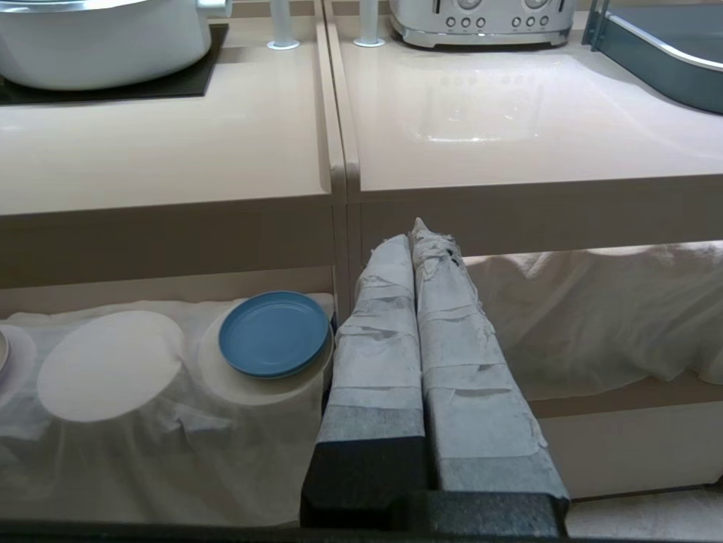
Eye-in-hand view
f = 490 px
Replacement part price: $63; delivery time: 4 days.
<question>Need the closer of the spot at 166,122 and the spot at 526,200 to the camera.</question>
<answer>spot at 526,200</answer>
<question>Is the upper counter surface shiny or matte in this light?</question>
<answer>Shiny, with reflections.</answer>
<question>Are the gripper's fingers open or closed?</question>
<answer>Closed, or nearly so.</answer>
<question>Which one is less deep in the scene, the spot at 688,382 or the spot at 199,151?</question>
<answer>spot at 199,151</answer>
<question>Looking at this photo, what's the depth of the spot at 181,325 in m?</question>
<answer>0.912</answer>
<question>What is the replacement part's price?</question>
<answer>$63</answer>
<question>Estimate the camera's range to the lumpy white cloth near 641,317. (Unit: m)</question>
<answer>0.824</answer>
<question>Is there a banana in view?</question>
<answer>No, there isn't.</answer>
